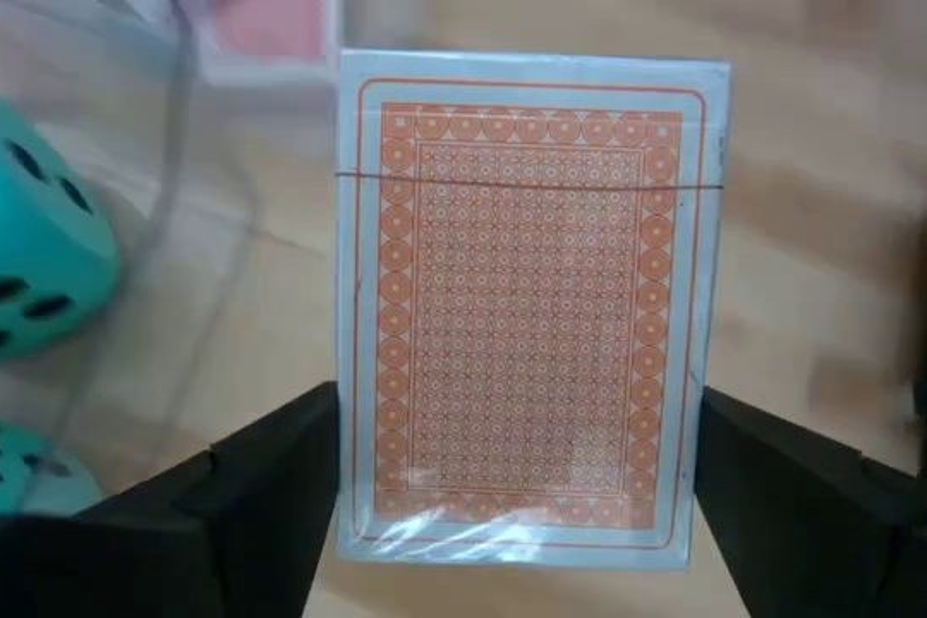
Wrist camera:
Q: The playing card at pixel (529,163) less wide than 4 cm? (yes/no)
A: no
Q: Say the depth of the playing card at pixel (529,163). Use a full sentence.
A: The camera is separated from the playing card at pixel (529,163) by 9 cm.
